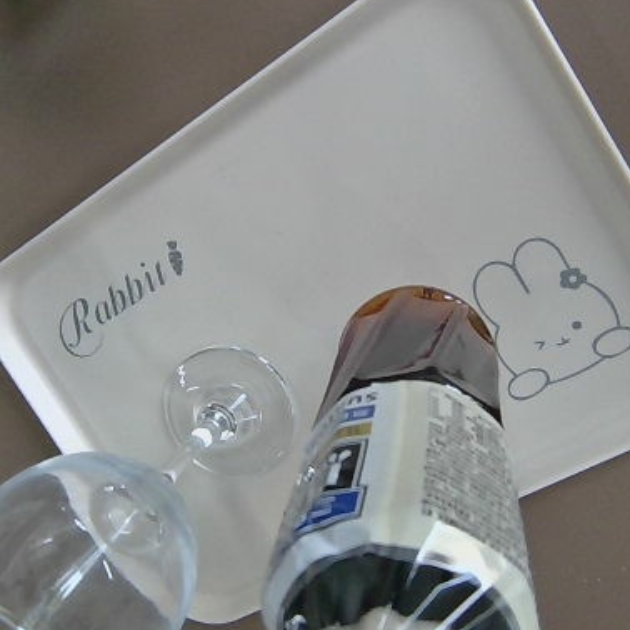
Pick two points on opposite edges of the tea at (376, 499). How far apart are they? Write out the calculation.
Actual size ≈ 4.8 cm
Endpoints: (290, 499), (517, 499)
Apparent size = 517 − 290 = 227 px
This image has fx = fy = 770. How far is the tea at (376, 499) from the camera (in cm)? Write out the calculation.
Distance = focal length × actual size / apparent size = 770 × 4.8 / 227 = 16.3 cm
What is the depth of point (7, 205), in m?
0.394
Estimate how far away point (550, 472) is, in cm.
35.3
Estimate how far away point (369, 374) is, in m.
0.215
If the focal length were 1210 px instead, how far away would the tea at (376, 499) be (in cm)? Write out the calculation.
Distance = focal length × actual size / apparent size = 1210 × 4.8 / 227 = 25.6 cm
